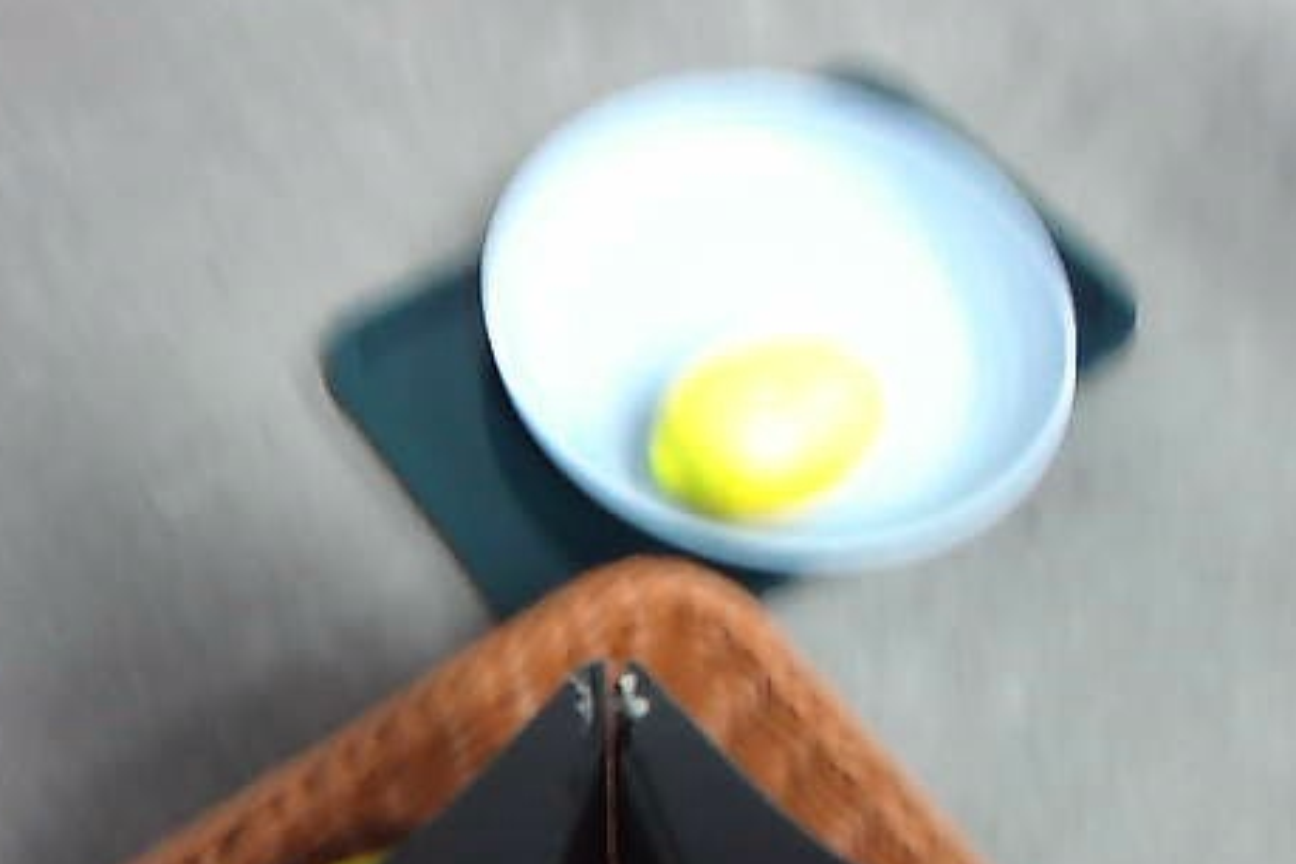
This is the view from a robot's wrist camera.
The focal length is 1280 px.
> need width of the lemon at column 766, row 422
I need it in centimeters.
7.2 centimeters
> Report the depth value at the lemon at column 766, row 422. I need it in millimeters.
380 millimeters.
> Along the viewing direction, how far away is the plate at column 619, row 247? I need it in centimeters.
48.0 centimeters, roughly.
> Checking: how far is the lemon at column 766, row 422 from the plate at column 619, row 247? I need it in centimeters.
approx 12.8 centimeters
